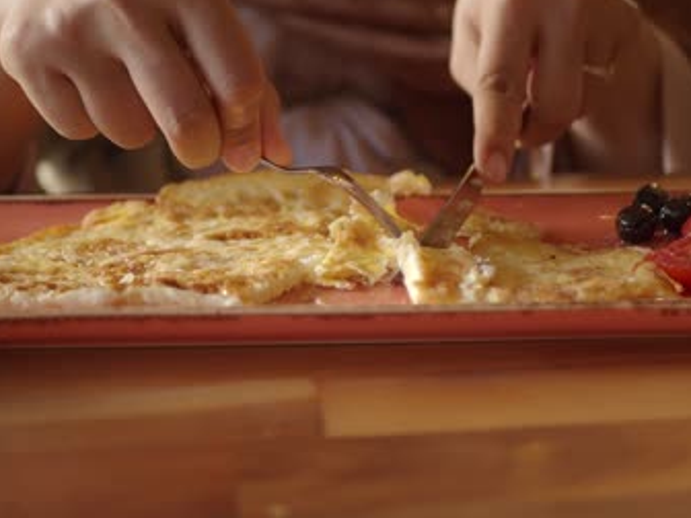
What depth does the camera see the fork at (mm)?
~529 millimeters
